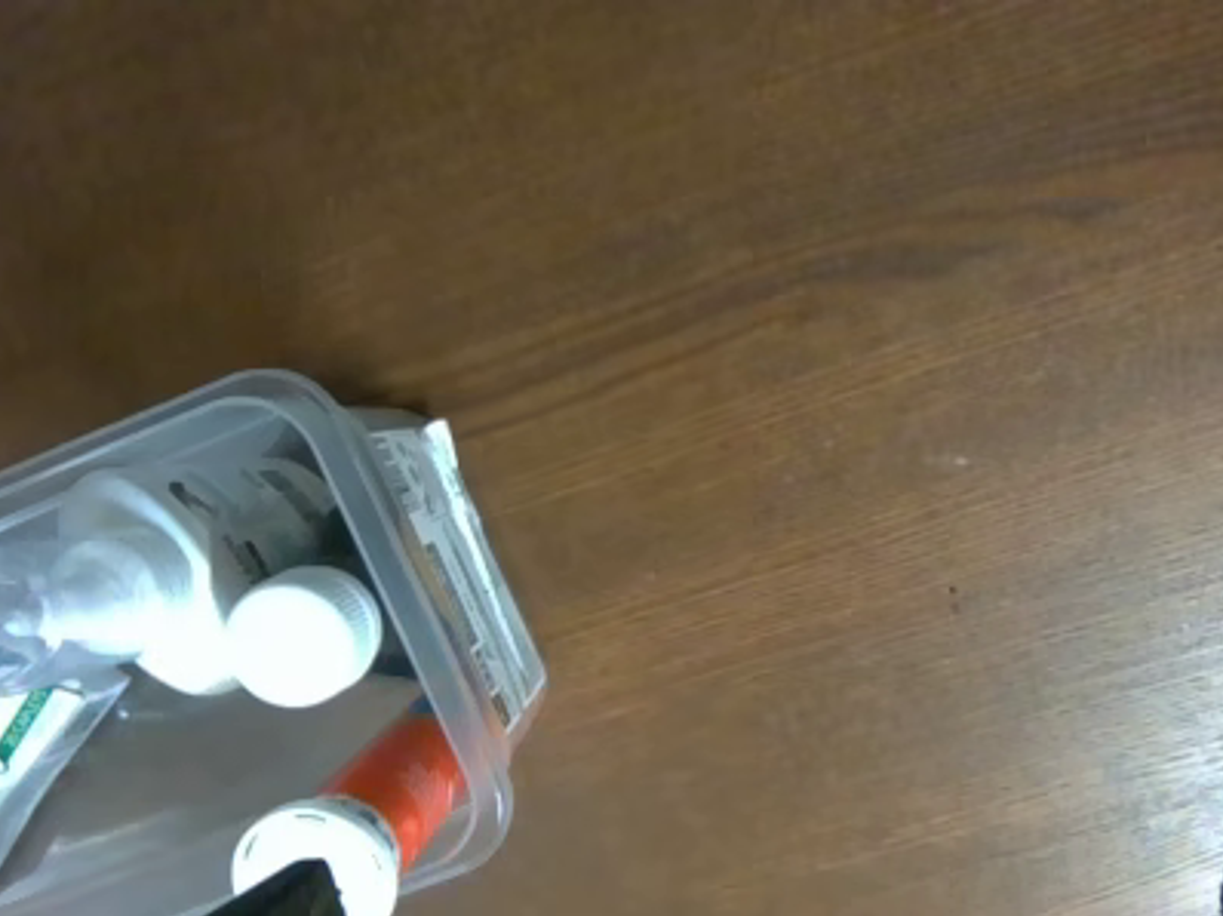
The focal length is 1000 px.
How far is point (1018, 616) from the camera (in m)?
0.329
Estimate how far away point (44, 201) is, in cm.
32.4
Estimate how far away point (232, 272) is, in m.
0.324
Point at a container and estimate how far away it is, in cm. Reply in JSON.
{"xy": [188, 763], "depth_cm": 35.7}
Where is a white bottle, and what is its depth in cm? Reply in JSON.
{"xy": [59, 610], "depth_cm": 21.7}
